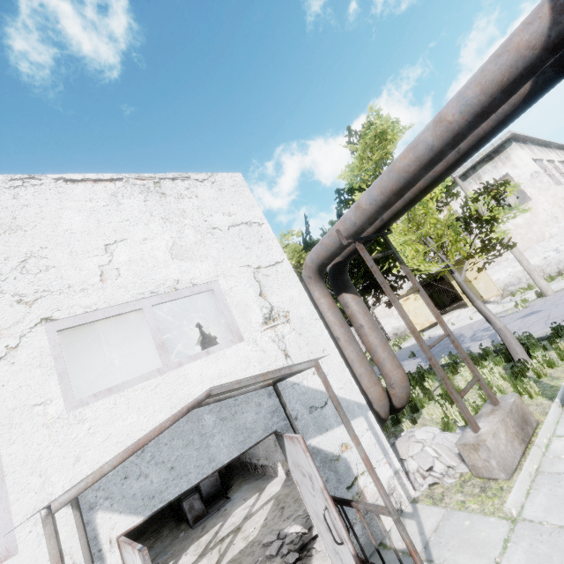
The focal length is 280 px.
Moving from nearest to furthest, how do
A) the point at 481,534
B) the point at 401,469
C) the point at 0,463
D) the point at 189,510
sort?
the point at 0,463, the point at 481,534, the point at 401,469, the point at 189,510

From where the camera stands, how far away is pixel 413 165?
458 centimetres

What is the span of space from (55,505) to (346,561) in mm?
3427

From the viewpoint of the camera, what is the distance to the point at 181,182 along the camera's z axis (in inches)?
250

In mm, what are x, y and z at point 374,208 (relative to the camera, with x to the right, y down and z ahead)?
(1749, -1397, 5355)

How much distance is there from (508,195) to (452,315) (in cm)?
1985

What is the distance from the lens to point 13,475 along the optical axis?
127 inches

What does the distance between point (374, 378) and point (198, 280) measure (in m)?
4.59

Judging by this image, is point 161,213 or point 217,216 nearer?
point 161,213

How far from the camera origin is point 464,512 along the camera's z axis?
430 centimetres

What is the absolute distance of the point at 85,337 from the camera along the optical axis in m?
9.45

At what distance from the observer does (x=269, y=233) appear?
268 inches

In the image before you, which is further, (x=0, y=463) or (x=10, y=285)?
(x=10, y=285)

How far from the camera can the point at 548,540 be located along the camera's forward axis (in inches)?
130

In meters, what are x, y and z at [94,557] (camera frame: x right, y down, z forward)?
(-2.12, 3.12, 3.19)

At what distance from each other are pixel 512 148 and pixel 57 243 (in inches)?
1056

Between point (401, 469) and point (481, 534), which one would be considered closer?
point (481, 534)

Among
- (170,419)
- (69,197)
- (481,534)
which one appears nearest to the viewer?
(170,419)

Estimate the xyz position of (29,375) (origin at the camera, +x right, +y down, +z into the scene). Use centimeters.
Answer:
(-329, 122, 368)

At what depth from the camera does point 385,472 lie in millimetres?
5203

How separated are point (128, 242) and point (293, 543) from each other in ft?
20.7

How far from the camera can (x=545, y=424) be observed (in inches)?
200

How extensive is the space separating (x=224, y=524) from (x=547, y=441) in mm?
8080
